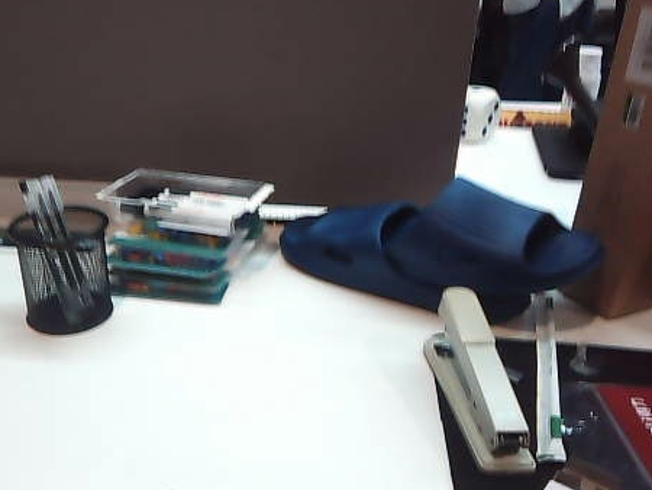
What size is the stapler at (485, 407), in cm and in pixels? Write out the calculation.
True size ≈ 14.6 cm
Edge pixels: (440, 302), (514, 472)
Size in the image = √((514 - 440)² + (472 - 302)²) = 185 px
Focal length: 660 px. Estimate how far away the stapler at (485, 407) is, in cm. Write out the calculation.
Distance = focal length × true size / size in the image = 660 × 14.6 / 185 = 52.1 cm
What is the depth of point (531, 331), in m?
0.61
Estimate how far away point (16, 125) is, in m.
0.86
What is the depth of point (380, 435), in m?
0.49
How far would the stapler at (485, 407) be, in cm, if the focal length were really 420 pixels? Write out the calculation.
Distance = focal length × true size / size in the image = 420 × 14.6 / 185 = 33.1 cm
